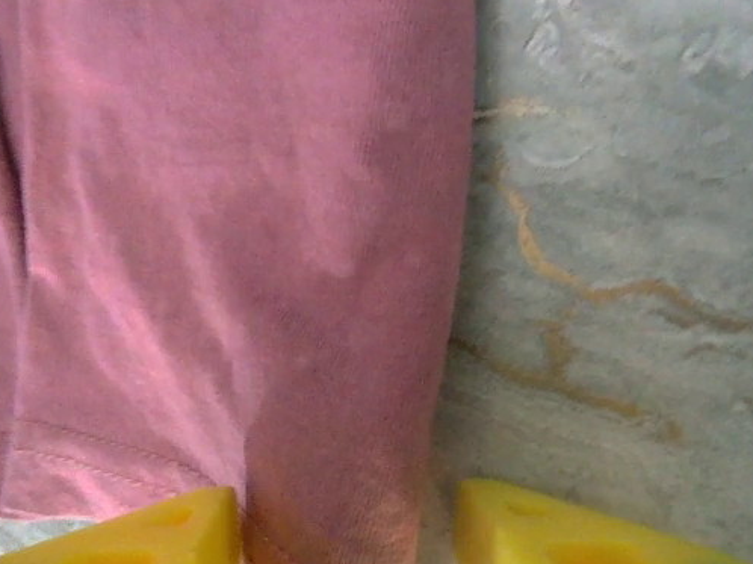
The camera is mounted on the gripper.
1. How far is the fingertip position from the maroon t-shirt at column 204, row 197? Answer in a sentence.
The separation between the fingertips and the maroon t-shirt at column 204, row 197 measures 2.2 in.
